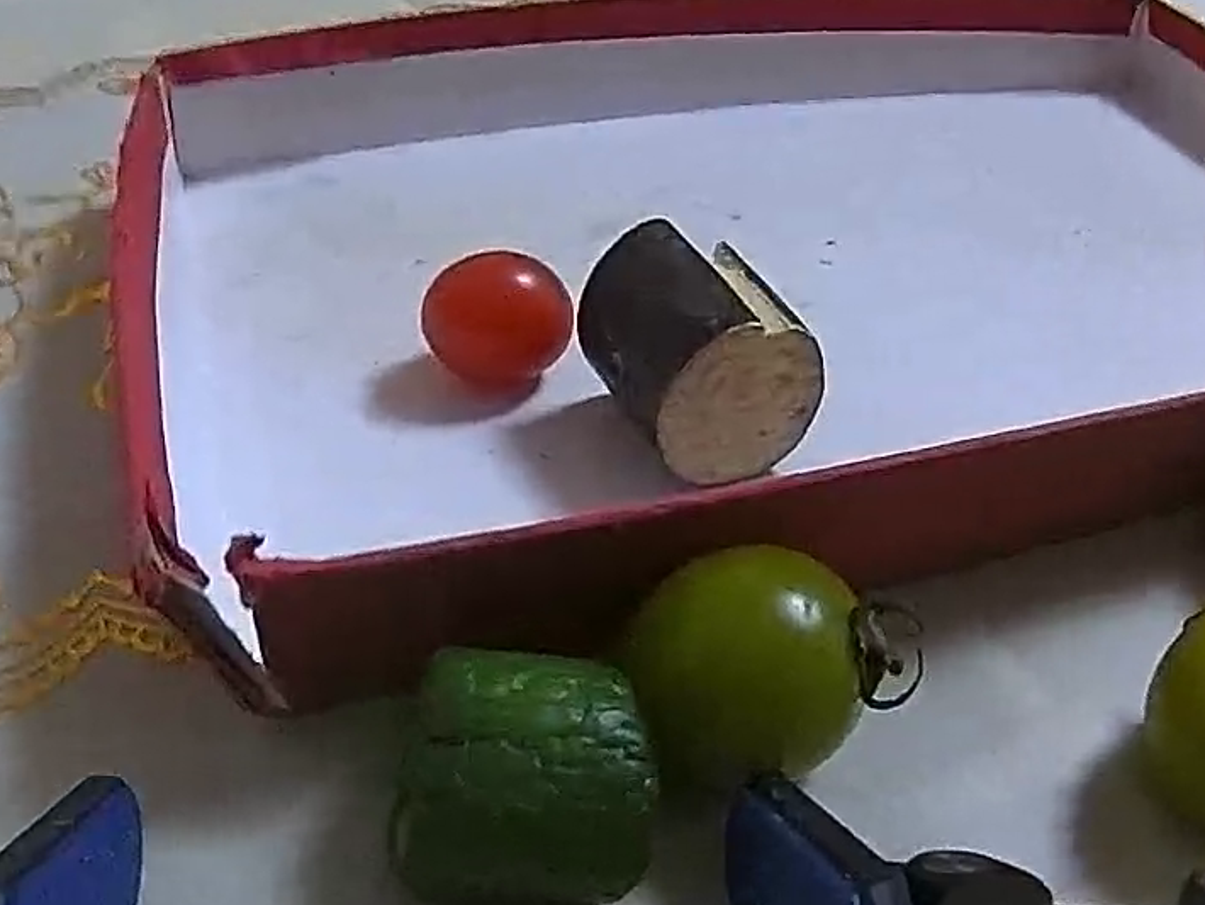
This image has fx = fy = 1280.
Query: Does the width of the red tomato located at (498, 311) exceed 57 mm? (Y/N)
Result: N.
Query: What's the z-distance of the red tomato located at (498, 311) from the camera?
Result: 233 mm.
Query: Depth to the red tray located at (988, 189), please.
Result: 304 mm.
